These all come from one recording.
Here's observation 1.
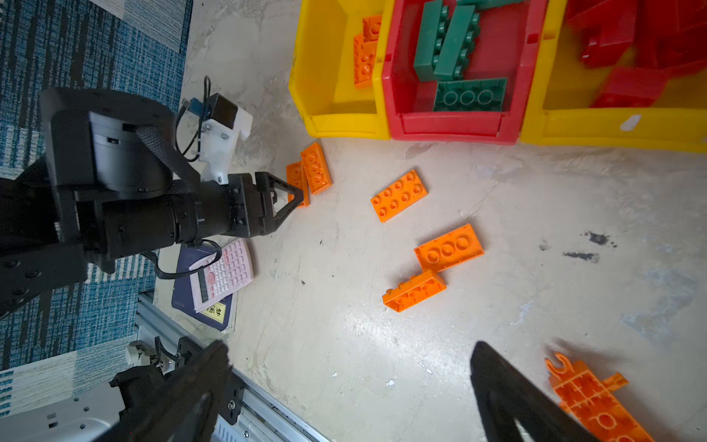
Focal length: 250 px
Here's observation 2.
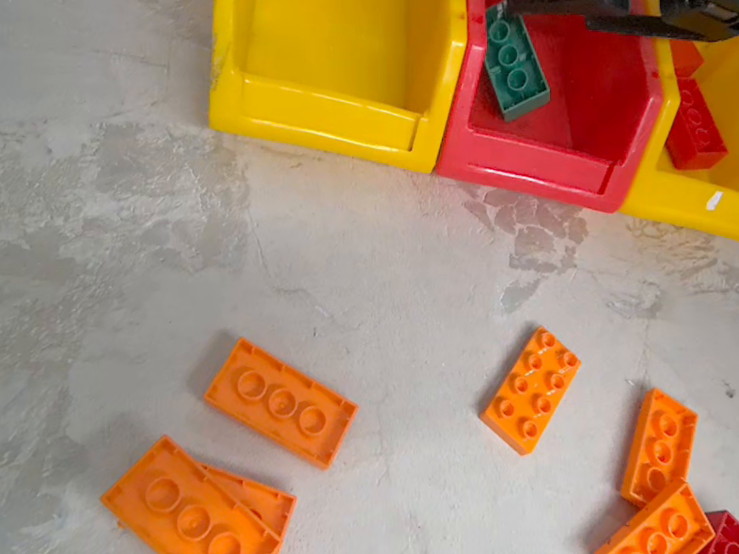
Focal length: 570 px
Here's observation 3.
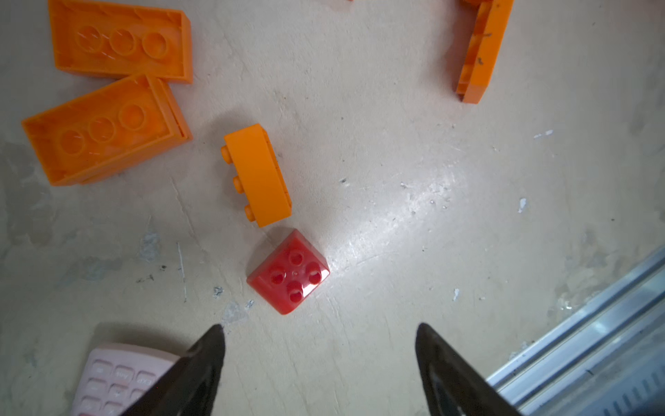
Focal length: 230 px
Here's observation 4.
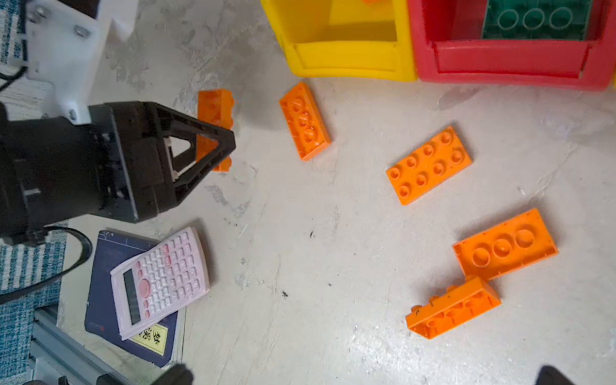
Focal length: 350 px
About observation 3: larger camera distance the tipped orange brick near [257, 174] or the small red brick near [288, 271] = small red brick
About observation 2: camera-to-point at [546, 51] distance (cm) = 42.1
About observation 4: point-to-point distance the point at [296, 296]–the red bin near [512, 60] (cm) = 26.4
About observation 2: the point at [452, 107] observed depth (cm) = 30.6
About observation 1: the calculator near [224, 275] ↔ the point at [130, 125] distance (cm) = 31.2
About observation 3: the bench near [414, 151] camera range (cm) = 16.1
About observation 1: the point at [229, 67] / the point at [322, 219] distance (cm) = 36.5
